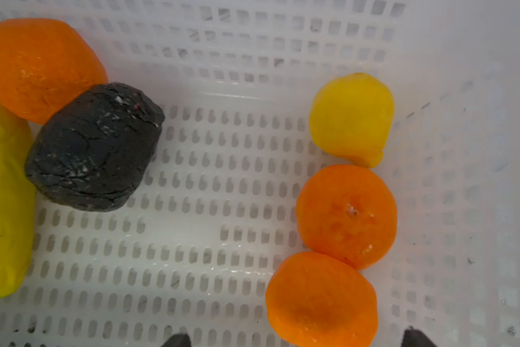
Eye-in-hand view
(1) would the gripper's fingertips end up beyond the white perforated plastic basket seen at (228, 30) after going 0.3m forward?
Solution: Yes
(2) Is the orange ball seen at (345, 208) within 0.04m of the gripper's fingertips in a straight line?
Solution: No
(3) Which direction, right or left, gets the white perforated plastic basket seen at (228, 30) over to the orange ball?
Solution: Right
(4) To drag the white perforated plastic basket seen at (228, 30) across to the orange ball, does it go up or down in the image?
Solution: Down
